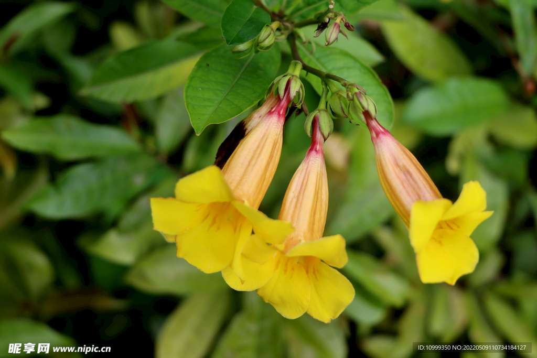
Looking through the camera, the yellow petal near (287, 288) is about 5 inches away.
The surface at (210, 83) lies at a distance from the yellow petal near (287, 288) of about 3 inches.
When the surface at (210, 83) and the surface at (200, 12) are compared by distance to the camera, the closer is the surface at (210, 83).
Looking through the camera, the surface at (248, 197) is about 5 inches away.
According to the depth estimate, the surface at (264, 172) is 5 inches from the camera.
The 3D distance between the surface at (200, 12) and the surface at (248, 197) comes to 3 inches.
